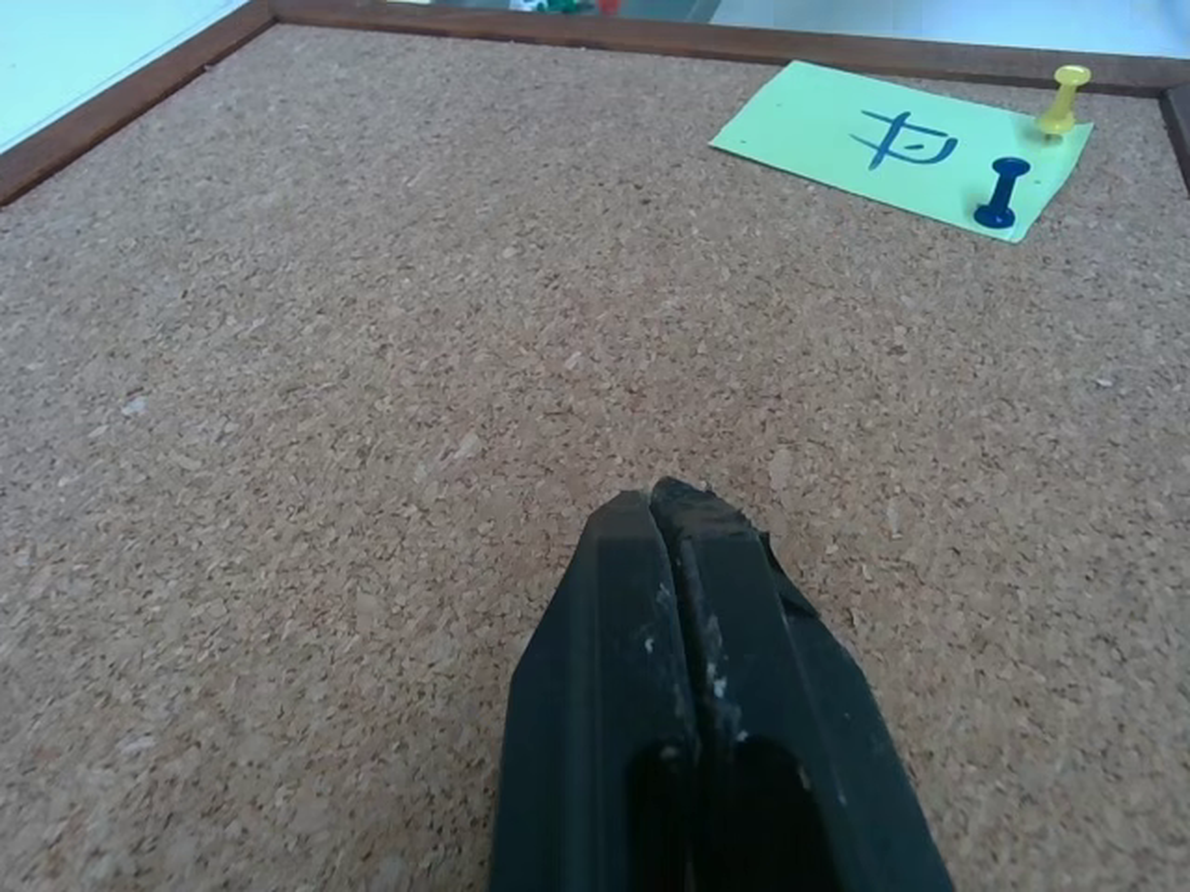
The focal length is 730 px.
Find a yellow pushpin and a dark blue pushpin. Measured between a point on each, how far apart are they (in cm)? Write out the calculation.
Yellow pushpin: at (1064, 99), depth ≈ 15.9 cm
Dark blue pushpin: at (1004, 192), depth ≈ 14.7 cm
Gap in the image plane ≈ 3.3 cm
Depth gap = 15.9 − 14.7 = 1.2 cm
Distance = √(gap in the image plane² + depth gap²) = √(3.3² + 1.2²) = 3.5 cm
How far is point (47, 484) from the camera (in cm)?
11.7
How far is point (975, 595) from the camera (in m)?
0.097
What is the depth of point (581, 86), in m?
0.198
